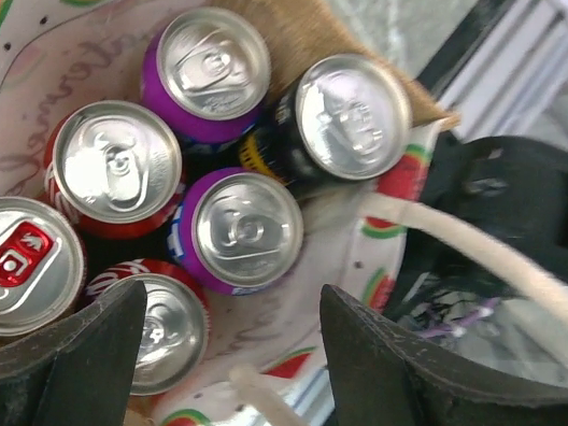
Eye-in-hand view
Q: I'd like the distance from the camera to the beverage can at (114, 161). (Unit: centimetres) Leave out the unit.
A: 18.2
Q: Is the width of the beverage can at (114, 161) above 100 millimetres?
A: no
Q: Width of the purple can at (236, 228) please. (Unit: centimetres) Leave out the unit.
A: 6.0
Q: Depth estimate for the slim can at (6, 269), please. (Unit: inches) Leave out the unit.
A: 6.0
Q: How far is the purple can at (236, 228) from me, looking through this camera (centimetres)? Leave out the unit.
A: 19.7
